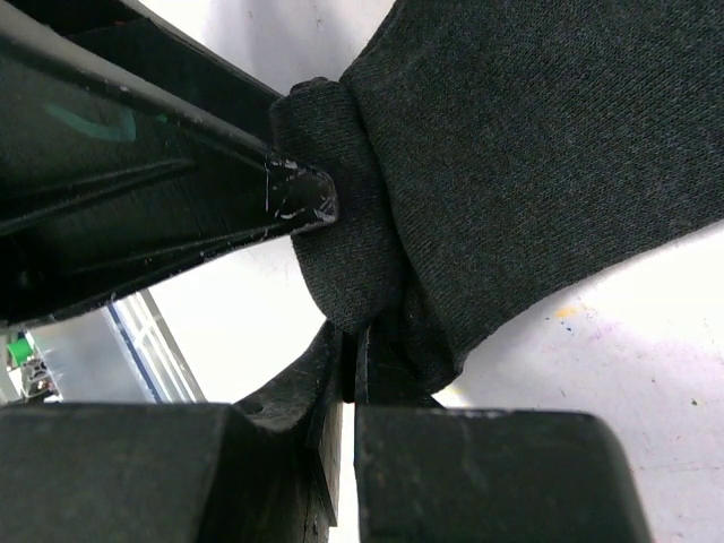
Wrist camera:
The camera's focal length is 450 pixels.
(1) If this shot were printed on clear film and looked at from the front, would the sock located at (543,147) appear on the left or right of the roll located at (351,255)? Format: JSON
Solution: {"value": "right"}
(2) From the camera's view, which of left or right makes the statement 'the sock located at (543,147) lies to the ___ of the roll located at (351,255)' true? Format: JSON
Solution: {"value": "right"}
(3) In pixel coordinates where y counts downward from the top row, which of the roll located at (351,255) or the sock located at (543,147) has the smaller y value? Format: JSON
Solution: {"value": "the sock"}
